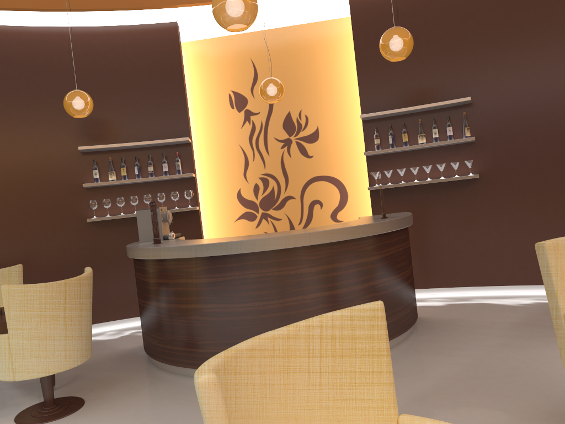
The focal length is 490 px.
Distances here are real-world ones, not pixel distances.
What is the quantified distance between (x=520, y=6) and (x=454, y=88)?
107 centimetres

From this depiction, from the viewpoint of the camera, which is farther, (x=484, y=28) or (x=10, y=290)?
(x=484, y=28)

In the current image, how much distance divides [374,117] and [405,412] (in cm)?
383

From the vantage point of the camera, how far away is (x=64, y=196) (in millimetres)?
6005

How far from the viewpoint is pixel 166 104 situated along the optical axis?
628 centimetres

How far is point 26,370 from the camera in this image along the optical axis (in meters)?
3.31

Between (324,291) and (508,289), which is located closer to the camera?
(324,291)

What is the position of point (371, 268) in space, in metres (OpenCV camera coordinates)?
(0.73, 0.46, 4.03)

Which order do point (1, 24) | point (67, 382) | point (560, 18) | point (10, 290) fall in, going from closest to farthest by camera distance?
point (10, 290)
point (67, 382)
point (560, 18)
point (1, 24)

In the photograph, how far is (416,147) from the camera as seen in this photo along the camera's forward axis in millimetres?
5677

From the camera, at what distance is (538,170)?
541 centimetres

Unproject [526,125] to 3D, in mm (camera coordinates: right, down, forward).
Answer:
(2711, -965, 5433)

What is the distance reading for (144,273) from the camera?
4333mm

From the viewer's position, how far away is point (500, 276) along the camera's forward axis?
5.66 m

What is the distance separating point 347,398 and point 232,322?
242 cm

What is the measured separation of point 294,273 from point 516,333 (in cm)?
207

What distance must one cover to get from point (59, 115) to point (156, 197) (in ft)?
5.05

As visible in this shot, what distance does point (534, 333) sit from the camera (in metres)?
4.18

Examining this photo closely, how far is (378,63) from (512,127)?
5.70 ft

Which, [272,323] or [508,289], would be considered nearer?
[272,323]

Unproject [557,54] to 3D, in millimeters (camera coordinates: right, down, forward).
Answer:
(2943, -1686, 5235)

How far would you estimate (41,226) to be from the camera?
5.91 m

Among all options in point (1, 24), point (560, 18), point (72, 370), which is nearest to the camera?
point (72, 370)
